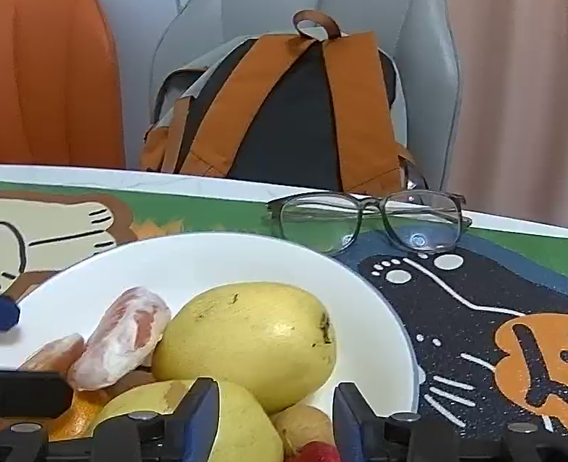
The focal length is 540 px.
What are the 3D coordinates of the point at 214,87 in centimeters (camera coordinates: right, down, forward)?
(-9.2, -19.2, 70.0)

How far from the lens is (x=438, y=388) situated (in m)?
0.251

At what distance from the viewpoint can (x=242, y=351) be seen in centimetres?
20.0

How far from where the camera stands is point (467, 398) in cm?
24.5

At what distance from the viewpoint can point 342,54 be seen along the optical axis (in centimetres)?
65.8

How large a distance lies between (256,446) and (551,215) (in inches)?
58.91

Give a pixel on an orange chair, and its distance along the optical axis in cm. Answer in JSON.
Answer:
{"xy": [21, 75], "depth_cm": 98.0}

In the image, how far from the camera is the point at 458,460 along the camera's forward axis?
80 millimetres

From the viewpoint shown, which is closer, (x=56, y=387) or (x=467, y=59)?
(x=56, y=387)

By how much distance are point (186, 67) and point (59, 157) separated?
0.426m

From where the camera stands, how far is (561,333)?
0.277 meters

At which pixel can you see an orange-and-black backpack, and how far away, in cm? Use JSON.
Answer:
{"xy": [295, 111], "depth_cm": 64.9}

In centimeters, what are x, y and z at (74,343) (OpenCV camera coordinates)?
(-9.4, 4.9, 22.5)

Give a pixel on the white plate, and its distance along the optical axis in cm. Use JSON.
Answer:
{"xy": [245, 256], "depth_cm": 29.3}

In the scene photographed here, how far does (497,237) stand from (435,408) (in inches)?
6.51

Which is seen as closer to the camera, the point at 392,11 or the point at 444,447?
the point at 444,447

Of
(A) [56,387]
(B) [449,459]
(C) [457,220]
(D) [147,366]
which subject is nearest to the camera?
(B) [449,459]

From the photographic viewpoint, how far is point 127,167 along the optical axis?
41.02 inches

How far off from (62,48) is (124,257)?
82.9cm

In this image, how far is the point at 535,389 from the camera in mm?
245
